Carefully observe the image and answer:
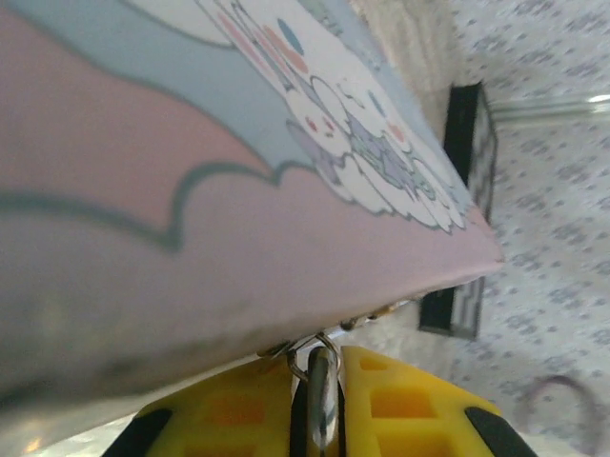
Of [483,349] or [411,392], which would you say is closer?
[411,392]

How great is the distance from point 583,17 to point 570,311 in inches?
18.33

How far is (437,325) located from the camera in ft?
1.502

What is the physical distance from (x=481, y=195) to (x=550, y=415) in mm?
392

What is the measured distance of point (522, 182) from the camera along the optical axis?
735 millimetres

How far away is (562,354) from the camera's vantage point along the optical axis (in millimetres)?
631

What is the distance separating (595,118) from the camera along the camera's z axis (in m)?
0.694

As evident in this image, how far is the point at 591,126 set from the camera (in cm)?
69.5

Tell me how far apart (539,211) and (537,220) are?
1.8cm

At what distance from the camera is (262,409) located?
2.50 inches

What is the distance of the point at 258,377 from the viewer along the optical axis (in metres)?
0.075

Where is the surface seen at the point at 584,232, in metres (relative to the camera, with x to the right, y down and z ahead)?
(0.491, 0.007, 0.660)

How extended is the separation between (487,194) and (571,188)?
0.703ft

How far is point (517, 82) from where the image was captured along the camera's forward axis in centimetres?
69.6

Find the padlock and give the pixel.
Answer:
[322,395]

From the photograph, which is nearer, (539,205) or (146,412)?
(146,412)

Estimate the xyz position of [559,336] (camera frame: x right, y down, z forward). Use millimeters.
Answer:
(432, 186, 640)

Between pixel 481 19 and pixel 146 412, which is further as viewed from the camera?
pixel 481 19
